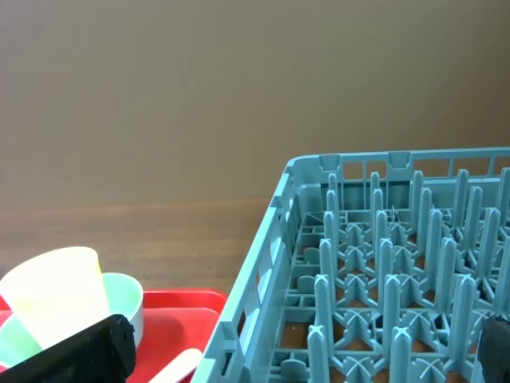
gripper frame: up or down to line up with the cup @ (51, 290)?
down
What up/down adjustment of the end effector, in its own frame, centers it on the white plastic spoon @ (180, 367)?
7.4 inches down
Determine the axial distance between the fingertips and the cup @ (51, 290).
approximately 6.5 inches
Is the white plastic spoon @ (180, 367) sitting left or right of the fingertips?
left
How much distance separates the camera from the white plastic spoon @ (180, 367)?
approximately 12.2 inches
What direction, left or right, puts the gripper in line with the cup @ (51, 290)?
left
